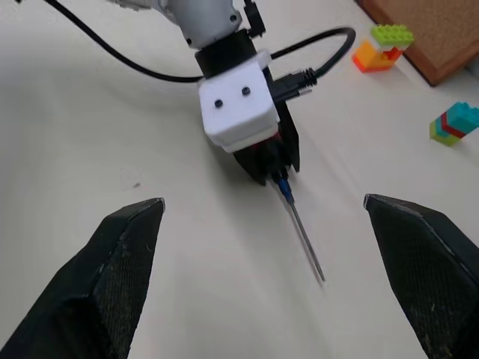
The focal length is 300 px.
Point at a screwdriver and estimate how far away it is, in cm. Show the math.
Location: (281, 181)
Edges: (279, 177), (324, 281)
Size in the image = sqrt((324 - 279)^2 + (281 - 177)^2) = 113 px
Actual size ≈ 10.2 cm
Depth = focal length * actual size / size in the image = 300 * 10.2 / 113 = 27.1 cm
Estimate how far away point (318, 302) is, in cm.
24.8
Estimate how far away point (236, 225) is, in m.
0.268
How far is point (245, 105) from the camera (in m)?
0.196
